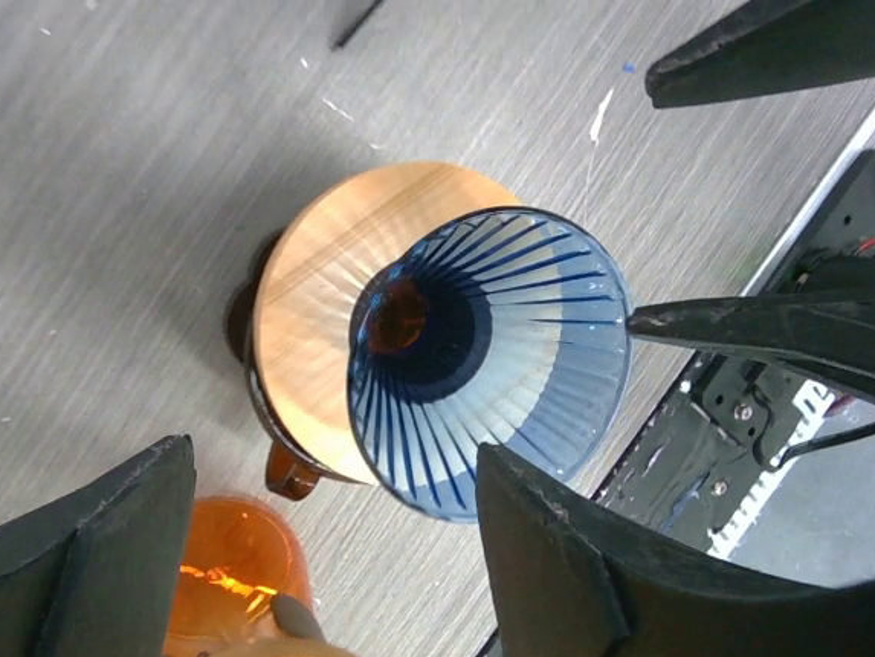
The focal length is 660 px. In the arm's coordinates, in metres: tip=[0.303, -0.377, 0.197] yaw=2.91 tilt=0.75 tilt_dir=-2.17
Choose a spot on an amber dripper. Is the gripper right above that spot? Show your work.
Amber dripper: pixel (242, 561)
Going straight down, the gripper lands at: (258, 380)
Gap right in the picture ≈ 0.004 m
Gap up in the picture ≈ -0.098 m
Picture right, in the arm's axes = (cos(yaw), sin(yaw)) = (cos(2.91), sin(2.91)) = (-0.973, 0.230)
Picture up, in the arm's axes = (-sin(yaw), cos(yaw)) = (-0.230, -0.973)
Move = gap right * picture right + gap up * picture up = 0.004 * (-0.973, 0.230) + (-0.098) * (-0.230, -0.973) = (0.019, 0.096) m
Target = tip + move = (0.303, -0.377) + (0.019, 0.096) = (0.322, -0.281) m
Length of the move = sqrt(0.019^2 + 0.096^2) = 0.098 m
Lined up (within 0.02 m)? 0.098 >= 0.02, so no
